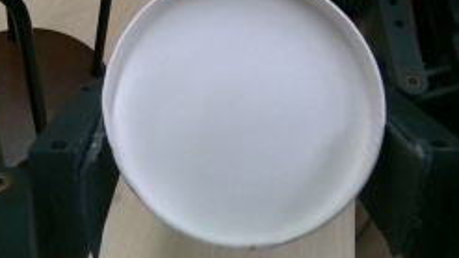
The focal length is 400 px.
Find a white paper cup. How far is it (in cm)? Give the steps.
Location: (244, 103)
Edges: (144, 9), (343, 207)
Size in pixels = sqrt((343 - 144)^2 + (207 - 9)^2) = 281 px
Real size: about 5.4 cm
Depth = focal length * real size / size in pixels = 400 * 5.4 / 281 = 7.7 cm
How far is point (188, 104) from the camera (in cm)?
8.1
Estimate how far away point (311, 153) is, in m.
0.08
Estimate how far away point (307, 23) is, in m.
0.08
